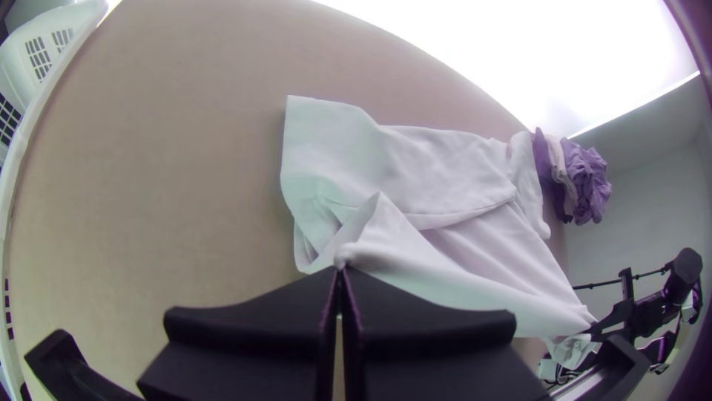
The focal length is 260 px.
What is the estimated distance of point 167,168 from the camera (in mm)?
183

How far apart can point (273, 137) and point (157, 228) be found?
13.5cm

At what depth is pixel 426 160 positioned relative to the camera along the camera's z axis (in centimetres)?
29.3

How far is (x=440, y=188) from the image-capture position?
0.950 feet

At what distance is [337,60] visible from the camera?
0.978 feet

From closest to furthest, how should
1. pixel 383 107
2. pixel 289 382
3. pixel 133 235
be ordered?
pixel 289 382 < pixel 133 235 < pixel 383 107

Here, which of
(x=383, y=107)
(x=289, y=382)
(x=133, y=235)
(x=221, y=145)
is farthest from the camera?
(x=383, y=107)

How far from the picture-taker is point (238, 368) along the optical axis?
0.04 metres

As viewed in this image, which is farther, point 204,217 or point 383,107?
point 383,107

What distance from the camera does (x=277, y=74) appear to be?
9.94 inches

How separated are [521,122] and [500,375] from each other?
79.5 cm

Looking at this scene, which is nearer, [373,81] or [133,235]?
[133,235]

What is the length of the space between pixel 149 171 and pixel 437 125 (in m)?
0.37

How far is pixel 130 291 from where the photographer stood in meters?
0.15

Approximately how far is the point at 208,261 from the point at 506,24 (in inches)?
33.82

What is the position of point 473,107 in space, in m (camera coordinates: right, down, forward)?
(0.272, -0.197, 0.435)

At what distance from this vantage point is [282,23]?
10.88 inches

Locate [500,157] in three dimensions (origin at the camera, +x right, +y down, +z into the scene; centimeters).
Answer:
(29.4, -8.7, 38.8)

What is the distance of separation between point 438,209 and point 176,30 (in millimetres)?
384

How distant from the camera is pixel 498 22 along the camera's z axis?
472 millimetres

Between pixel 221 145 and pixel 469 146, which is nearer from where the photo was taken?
pixel 221 145

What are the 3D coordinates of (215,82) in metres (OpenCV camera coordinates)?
(-0.126, -0.126, 0.219)

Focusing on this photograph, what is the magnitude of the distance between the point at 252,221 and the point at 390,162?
149 mm
